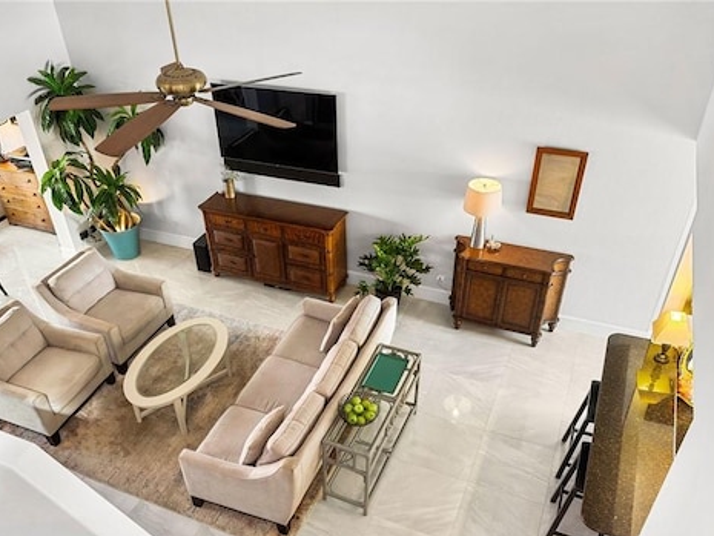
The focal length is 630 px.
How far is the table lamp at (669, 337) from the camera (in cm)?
335.2
